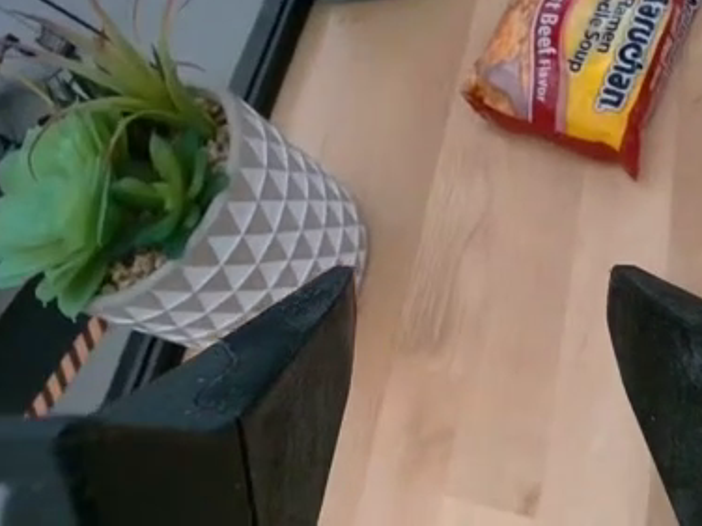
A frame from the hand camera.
Along the approach axis only, how far from the fingertips to the red-and-yellow Maruchan packet @ 570,69? No need to be exact. Tell me briefly.
Estimated 9 in.

Which direction, left or right, aligns the end effector with the red-and-yellow Maruchan packet @ 570,69? Tell me briefly.
I'd say right.

